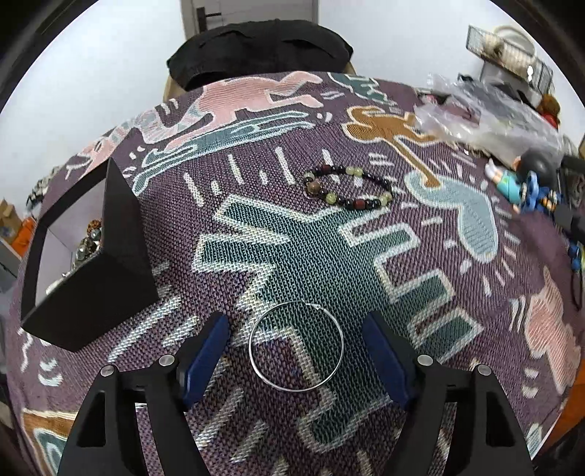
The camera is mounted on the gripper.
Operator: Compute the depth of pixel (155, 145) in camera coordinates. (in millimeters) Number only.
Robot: 241
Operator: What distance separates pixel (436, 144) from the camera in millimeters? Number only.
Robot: 229
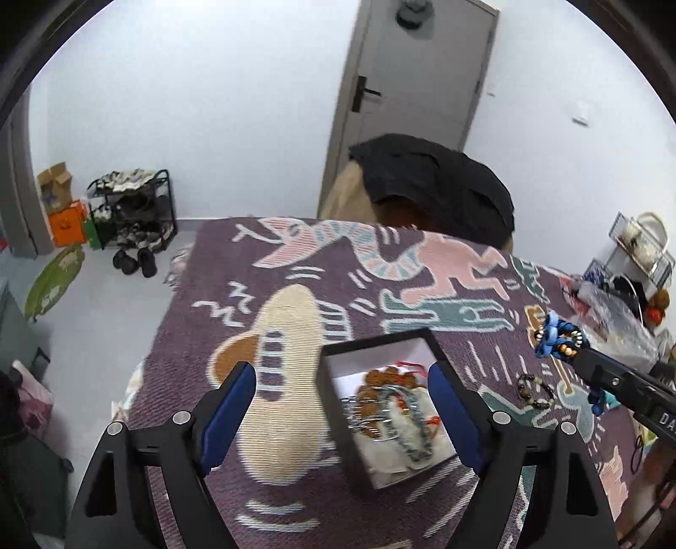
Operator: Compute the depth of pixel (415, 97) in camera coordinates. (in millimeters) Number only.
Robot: 1190
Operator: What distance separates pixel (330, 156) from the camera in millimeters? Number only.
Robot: 1420
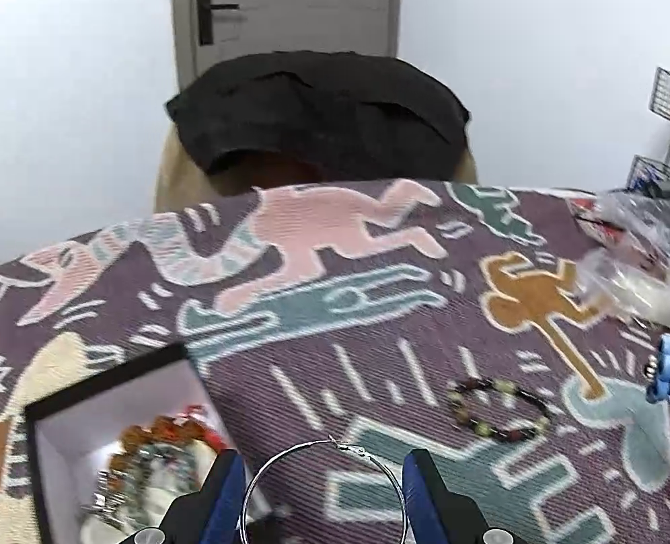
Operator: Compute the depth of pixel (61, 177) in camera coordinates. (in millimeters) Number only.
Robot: 1345
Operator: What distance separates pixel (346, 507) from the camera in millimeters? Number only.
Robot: 195
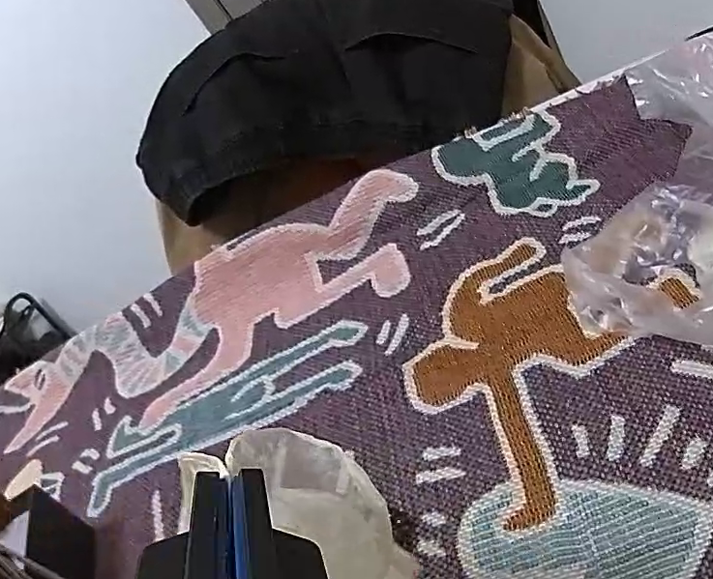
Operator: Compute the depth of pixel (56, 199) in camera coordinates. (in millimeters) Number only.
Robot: 1686
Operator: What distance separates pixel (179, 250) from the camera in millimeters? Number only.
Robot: 699
